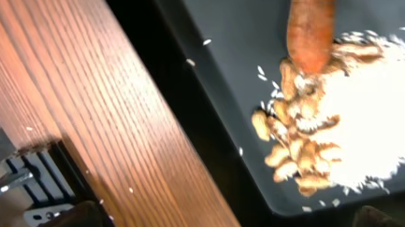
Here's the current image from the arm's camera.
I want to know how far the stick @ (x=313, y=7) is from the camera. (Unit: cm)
16 cm
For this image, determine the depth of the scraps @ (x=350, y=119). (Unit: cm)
19 cm
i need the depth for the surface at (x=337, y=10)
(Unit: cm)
18 cm
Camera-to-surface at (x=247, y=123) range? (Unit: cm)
23 cm
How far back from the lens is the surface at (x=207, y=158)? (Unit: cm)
22 cm
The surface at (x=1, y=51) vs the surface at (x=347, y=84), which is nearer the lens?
the surface at (x=347, y=84)
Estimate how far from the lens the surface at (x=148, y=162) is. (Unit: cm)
28 cm
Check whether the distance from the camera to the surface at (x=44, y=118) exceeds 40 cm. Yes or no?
no
